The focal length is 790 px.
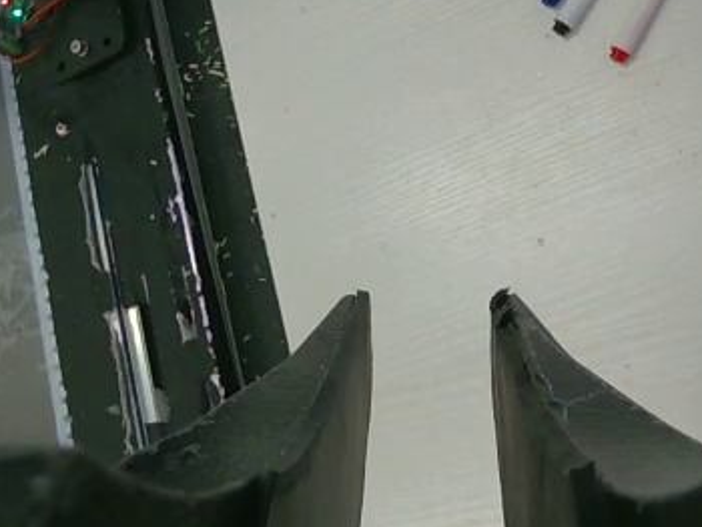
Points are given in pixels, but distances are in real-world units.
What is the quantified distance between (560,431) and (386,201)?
332mm

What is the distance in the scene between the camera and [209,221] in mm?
480

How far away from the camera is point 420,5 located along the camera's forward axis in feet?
1.33

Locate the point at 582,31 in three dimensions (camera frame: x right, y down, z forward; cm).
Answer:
(11.2, -11.2, 36.3)

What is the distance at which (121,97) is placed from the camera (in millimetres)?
501

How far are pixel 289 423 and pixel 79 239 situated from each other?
453 mm

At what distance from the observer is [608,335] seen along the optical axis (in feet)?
1.15

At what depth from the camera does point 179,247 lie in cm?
47.6

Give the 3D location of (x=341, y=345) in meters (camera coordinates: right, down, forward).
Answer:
(-0.001, 0.012, 0.116)

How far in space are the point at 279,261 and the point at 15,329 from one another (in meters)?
0.20

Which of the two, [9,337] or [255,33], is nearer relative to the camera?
[255,33]

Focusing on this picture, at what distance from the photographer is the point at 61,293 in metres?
0.51

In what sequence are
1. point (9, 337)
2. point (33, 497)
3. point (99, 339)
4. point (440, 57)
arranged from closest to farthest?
point (33, 497)
point (440, 57)
point (99, 339)
point (9, 337)

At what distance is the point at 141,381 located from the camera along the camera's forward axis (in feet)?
1.57

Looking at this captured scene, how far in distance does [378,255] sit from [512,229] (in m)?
0.07

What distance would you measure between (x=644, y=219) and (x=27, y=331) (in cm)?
39.1

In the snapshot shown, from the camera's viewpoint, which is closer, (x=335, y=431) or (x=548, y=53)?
(x=335, y=431)

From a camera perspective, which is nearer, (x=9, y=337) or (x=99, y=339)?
(x=99, y=339)

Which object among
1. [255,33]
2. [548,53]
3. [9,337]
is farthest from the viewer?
[9,337]

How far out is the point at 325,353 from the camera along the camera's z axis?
0.11 meters

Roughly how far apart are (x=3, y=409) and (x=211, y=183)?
205 mm

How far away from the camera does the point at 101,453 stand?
1.604 feet

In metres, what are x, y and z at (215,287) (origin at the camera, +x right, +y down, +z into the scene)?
(-0.077, 0.013, 0.470)
